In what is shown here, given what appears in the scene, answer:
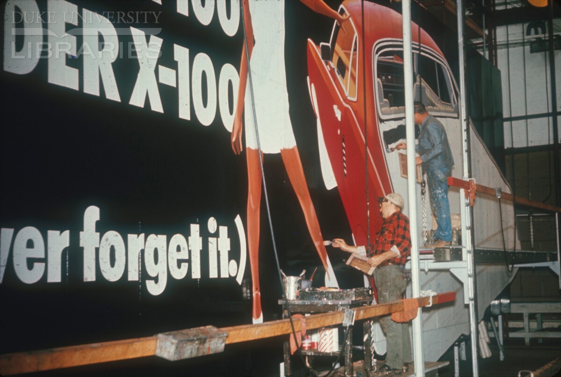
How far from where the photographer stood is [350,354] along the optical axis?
195 inches

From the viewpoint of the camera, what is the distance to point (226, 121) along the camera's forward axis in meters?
4.77

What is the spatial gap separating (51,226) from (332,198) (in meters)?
3.68

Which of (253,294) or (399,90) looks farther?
(399,90)

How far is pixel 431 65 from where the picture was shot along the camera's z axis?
9055 mm

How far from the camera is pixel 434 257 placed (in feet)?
22.5

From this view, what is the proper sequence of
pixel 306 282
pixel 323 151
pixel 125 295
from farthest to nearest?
pixel 323 151 → pixel 306 282 → pixel 125 295

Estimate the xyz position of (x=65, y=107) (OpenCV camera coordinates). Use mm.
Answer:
(-1211, -457, 3312)

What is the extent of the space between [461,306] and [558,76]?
25.0ft

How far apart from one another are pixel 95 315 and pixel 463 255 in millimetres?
4075

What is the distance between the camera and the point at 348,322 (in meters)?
4.58

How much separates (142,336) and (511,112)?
500 inches

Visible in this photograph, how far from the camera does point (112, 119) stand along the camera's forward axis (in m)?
3.64

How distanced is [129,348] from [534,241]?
12642 millimetres

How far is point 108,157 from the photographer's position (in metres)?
3.55

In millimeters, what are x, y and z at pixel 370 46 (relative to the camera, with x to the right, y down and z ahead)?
(1151, -1831, 7555)

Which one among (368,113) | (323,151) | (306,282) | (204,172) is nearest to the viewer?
(204,172)

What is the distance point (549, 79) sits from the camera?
13.9 m

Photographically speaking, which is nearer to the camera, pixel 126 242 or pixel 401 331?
pixel 126 242

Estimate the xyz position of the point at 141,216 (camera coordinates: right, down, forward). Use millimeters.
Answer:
(-890, 179, 3770)

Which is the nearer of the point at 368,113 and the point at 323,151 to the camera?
the point at 323,151

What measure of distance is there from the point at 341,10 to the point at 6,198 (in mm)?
4943

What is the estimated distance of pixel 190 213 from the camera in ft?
13.9
